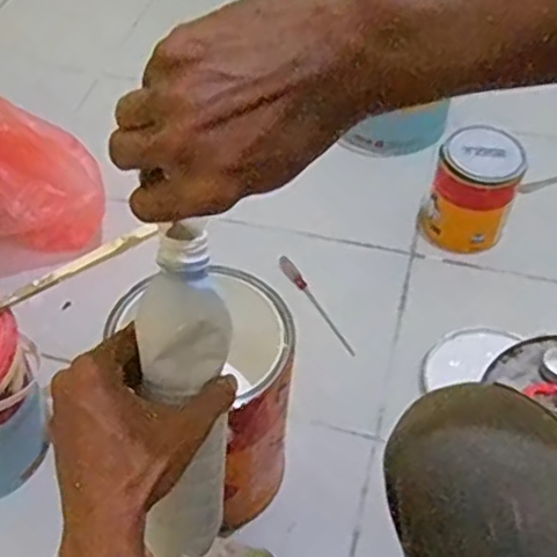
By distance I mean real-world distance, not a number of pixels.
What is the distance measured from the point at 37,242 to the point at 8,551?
457 mm

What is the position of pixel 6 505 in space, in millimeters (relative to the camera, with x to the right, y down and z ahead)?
(-308, 257, 782)

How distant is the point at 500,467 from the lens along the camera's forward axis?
434mm

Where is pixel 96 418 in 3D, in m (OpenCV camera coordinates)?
(-0.106, 0.081, 0.408)

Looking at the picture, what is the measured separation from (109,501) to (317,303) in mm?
636

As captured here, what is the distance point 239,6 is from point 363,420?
25.32 inches

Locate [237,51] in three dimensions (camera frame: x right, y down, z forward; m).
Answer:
(-0.018, -0.094, 0.311)

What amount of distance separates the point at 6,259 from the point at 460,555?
805 millimetres

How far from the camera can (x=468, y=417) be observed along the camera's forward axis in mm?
443

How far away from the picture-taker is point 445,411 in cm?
45.2

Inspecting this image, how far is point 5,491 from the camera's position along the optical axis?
0.794 metres

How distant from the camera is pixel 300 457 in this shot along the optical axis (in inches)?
33.34

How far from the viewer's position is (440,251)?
1056 mm

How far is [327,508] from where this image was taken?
2.674 ft

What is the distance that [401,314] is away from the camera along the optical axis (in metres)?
0.996

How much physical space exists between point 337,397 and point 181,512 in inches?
17.07

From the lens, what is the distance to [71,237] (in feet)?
3.239
